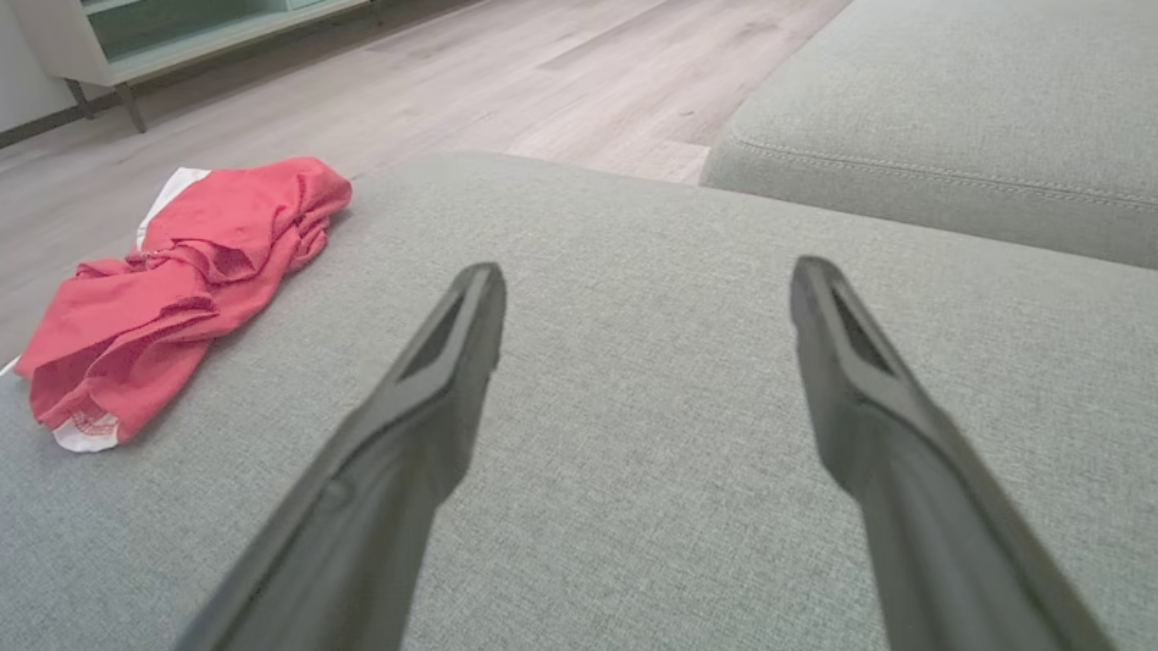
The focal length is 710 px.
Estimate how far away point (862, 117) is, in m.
0.631
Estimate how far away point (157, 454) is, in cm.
32.8
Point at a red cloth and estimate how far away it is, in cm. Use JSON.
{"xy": [140, 310], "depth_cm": 38.7}
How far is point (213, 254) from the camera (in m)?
0.426
